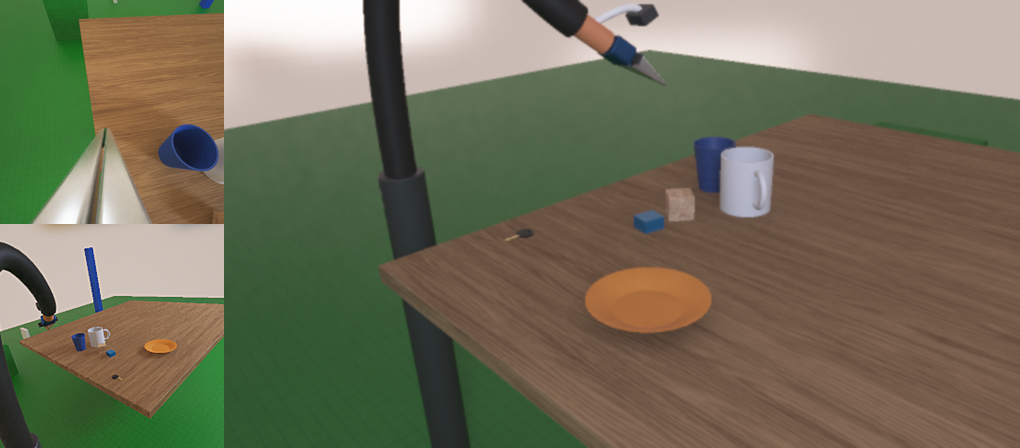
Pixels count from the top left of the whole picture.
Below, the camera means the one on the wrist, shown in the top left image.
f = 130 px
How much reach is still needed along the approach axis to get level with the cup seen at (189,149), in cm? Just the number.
9.9
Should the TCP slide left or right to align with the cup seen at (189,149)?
right
